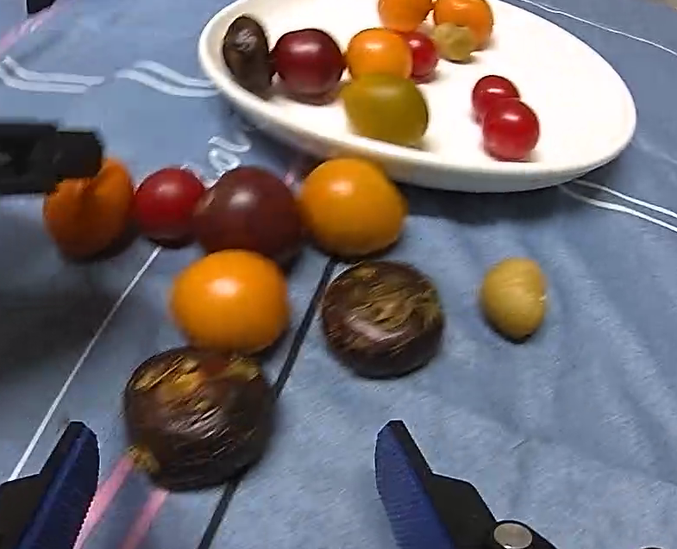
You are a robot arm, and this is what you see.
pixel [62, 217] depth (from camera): 7.4 in.
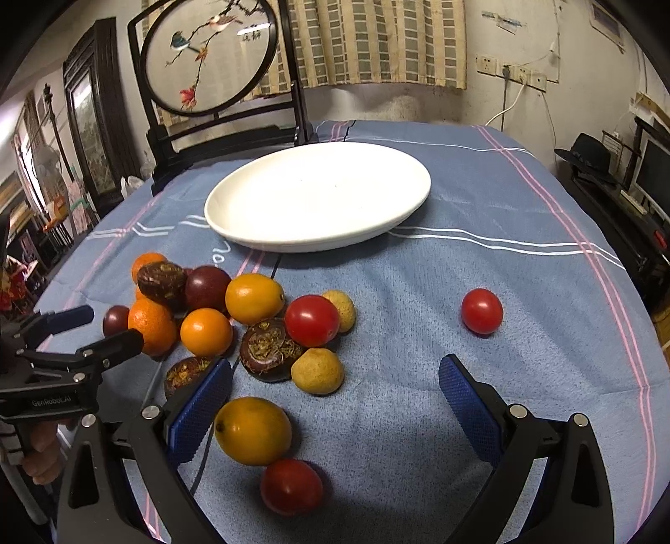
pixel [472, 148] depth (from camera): 15.6 in.
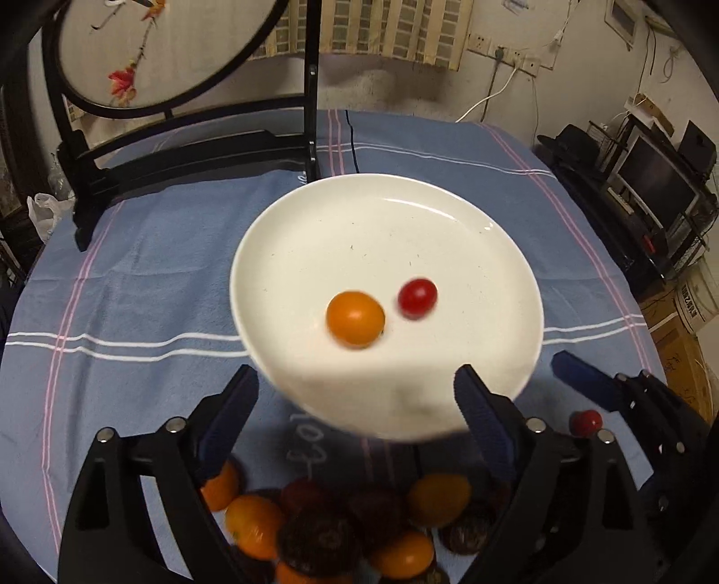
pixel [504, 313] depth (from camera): 8.7 in.
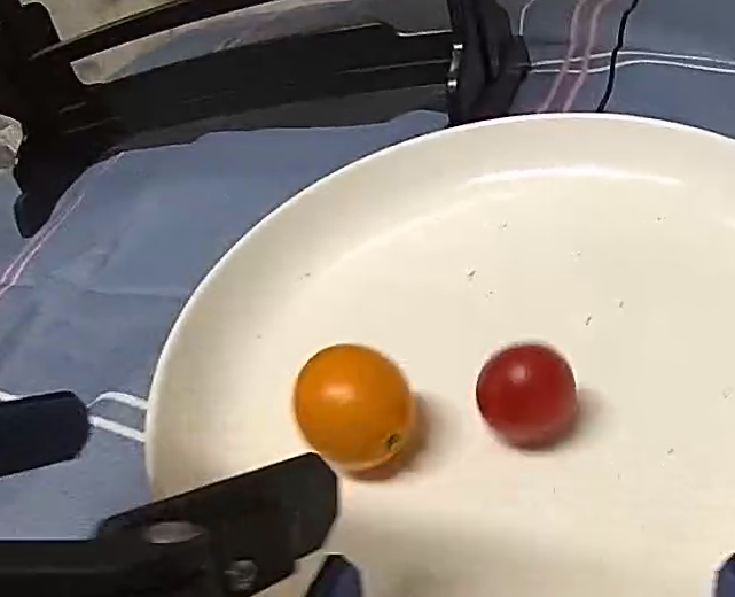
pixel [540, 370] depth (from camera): 7.8 in.
